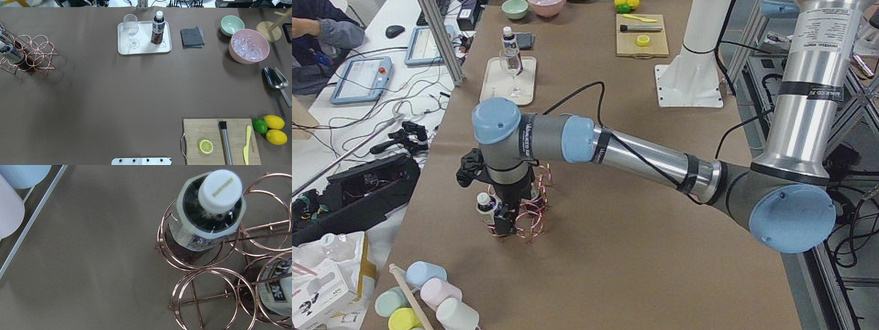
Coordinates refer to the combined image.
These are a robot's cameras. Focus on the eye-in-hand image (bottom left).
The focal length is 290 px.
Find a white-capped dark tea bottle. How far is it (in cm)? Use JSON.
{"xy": [210, 205], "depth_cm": 27.3}
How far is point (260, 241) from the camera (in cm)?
45.7
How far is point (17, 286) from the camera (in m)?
0.493
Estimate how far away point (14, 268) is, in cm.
49.3
